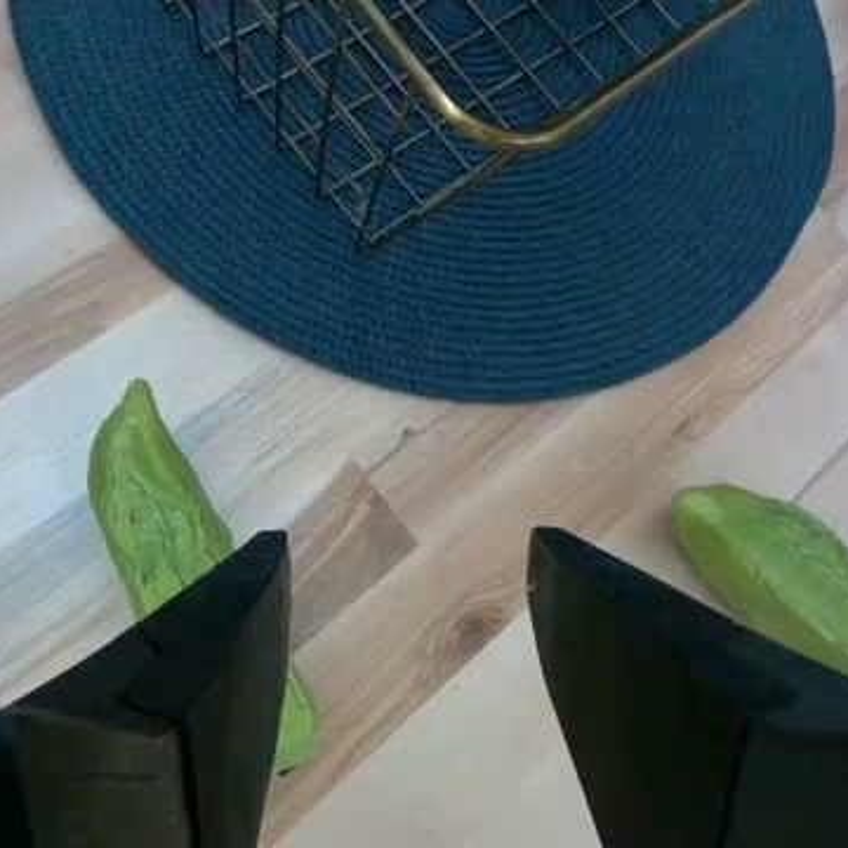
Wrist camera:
Q: Estimate the distance between the fingertips and the bumpy green cucumber seen at (170, 531). Tell me briefly.
A: roughly 135 mm
